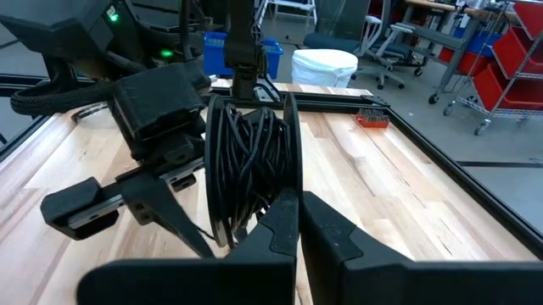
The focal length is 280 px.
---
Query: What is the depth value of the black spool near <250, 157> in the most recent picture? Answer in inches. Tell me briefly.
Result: 5 inches.
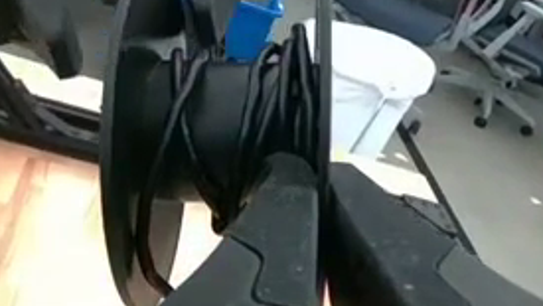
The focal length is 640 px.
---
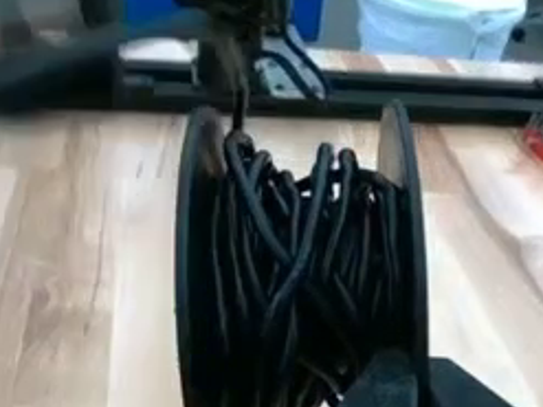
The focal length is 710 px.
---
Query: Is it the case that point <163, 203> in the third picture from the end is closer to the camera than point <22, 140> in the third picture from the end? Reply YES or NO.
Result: YES
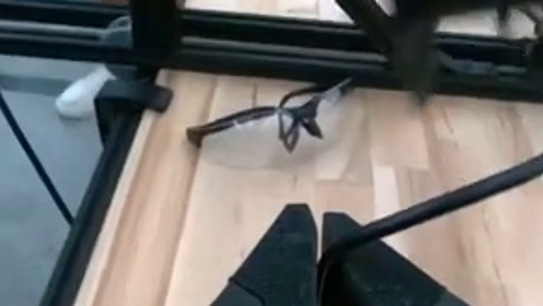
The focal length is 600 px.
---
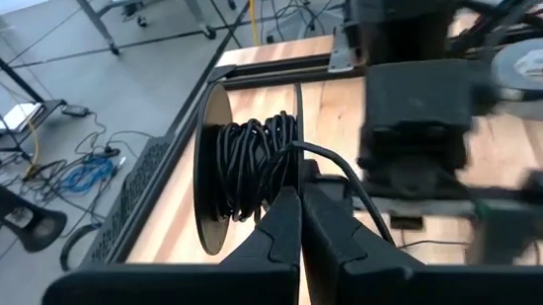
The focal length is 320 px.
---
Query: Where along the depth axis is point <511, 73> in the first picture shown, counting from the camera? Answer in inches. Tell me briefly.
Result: The camera is 93 inches from point <511, 73> in the first picture shown.
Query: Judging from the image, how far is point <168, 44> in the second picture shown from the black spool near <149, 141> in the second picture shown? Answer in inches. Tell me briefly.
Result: Roughly 1 inch in a straight line.
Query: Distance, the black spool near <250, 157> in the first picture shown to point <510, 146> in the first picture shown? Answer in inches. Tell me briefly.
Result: Roughly 127 inches.
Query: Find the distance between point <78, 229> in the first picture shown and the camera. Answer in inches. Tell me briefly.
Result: It's roughly 8 inches from the lens.
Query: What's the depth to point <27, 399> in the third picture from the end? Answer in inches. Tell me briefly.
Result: 14 inches or so.
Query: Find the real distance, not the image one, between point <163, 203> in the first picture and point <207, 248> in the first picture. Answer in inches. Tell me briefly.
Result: Roughly 2 inches in a straight line.
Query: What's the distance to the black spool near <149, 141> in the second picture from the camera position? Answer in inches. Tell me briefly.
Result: 5 inches.
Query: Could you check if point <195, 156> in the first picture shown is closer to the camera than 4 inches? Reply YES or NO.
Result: NO
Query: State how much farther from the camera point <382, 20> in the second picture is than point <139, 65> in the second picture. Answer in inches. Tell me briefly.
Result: It's 101 inches farther away.
